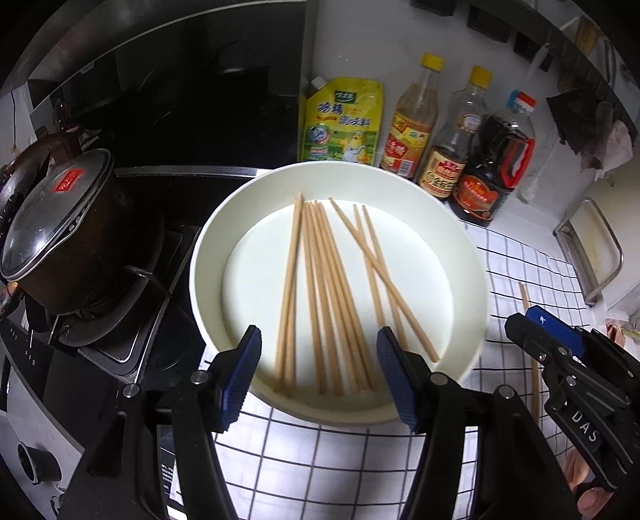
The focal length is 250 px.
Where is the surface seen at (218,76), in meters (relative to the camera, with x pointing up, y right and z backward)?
(0.281, -0.147, -0.253)

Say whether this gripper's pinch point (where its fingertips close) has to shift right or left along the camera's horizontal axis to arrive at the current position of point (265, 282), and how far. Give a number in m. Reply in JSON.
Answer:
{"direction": "left", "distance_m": 0.057}

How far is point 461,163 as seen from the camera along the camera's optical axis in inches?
12.47

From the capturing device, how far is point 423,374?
0.079 meters

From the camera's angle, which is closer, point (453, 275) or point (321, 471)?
point (321, 471)

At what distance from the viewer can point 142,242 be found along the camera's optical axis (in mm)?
242

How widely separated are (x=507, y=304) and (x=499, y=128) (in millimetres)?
268

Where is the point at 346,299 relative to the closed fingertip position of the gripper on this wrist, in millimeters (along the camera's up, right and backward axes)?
(3, 28, -117)

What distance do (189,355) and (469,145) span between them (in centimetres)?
47.7

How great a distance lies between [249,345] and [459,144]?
391mm

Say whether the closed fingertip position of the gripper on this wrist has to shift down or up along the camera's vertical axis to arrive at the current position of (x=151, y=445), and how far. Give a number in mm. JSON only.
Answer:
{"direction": "down", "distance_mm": 19}

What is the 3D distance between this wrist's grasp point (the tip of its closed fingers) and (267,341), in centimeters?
10.6

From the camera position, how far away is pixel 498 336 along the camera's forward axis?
0.861ft

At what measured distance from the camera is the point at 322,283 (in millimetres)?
254

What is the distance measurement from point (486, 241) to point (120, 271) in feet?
1.689

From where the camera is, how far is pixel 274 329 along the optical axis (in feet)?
0.742

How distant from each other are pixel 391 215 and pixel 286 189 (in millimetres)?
147

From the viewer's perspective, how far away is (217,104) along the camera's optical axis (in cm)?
29.4

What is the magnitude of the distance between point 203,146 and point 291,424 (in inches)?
17.11

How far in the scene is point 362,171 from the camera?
29.7 cm

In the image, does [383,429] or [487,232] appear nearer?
[383,429]

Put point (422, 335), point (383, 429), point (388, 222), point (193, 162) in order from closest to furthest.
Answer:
point (383, 429), point (422, 335), point (388, 222), point (193, 162)

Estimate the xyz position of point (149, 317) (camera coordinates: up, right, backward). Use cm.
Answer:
(-5.7, -20.0, -23.5)

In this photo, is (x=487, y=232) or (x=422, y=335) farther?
(x=487, y=232)

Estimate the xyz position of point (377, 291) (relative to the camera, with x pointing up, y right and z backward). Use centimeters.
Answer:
(-2.4, 6.2, -25.6)

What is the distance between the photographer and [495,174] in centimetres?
29.8

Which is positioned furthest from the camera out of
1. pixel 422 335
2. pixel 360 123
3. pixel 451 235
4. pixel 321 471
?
pixel 360 123
